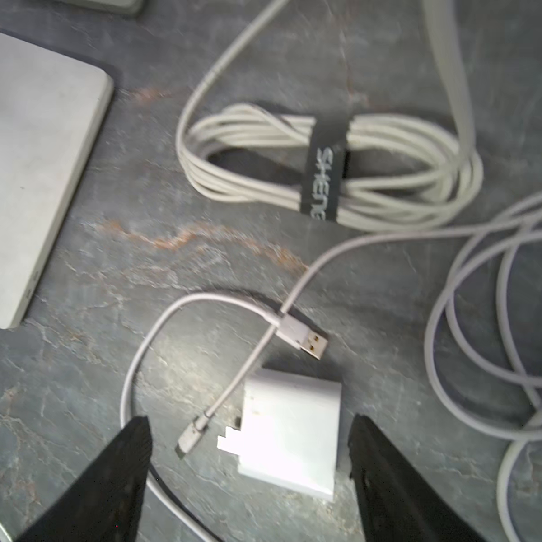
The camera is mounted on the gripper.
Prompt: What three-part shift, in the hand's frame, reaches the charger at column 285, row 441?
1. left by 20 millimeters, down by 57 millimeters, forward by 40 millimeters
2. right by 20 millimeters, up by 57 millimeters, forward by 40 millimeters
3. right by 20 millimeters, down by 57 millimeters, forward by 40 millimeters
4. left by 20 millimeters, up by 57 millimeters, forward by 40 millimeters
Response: 3

